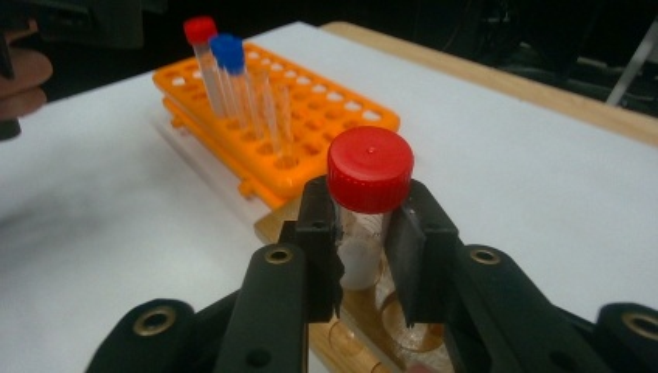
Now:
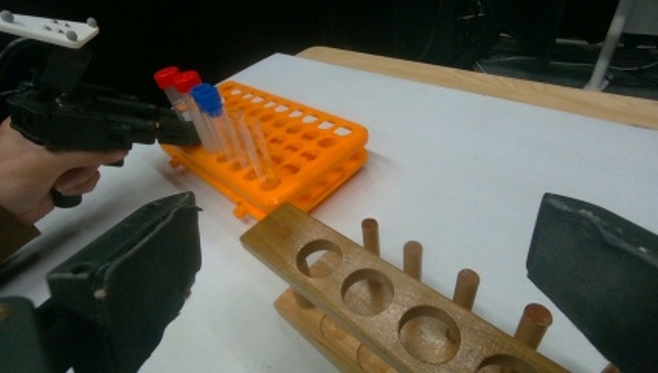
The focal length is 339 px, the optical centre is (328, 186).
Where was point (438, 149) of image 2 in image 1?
[469, 152]
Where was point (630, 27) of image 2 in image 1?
[654, 56]
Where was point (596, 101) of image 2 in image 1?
[640, 125]
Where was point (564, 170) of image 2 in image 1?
[607, 194]
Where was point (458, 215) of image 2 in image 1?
[489, 227]
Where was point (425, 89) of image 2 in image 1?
[458, 84]
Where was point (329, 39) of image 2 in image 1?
[348, 20]
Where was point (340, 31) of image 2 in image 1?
[361, 14]
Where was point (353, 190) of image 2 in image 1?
hidden
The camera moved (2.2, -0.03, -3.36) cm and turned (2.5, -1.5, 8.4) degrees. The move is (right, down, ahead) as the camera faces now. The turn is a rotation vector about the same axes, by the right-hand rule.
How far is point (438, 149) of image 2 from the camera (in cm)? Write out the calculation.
Match in image 1: (469, 152)
Lens distortion: small
With the camera's turn undone = (469, 152) rotated by (-2.5, 1.5, -8.4) degrees = (473, 146)
Shift in x = 473 - 438 = 35 px
Pixels from centre = 473 - 328 = 145 px
Depth = (focal length * move right - pixels from centre * move ahead) / shift = (339 * 2.2 - 145 * (-3.36)) / 35 = (745.8 - (-487.2)) / 35 = 1233 / 35 = 35.2 cm
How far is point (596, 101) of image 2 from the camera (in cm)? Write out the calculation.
Match in image 1: (640, 125)
Lens distortion: small
With the camera's turn undone = (640, 125) rotated by (-2.5, 1.5, -8.4) degrees = (642, 93)
Shift in x = 642 - 596 = 46 px
Pixels from centre = 642 - 328 = 314 px
Depth = (focal length * move right - pixels from centre * move ahead) / shift = (339 * 2.2 - 314 * (-3.36)) / 46 = (745.8 - (-1055.04)) / 46 = 1800.84 / 46 = 39.1 cm
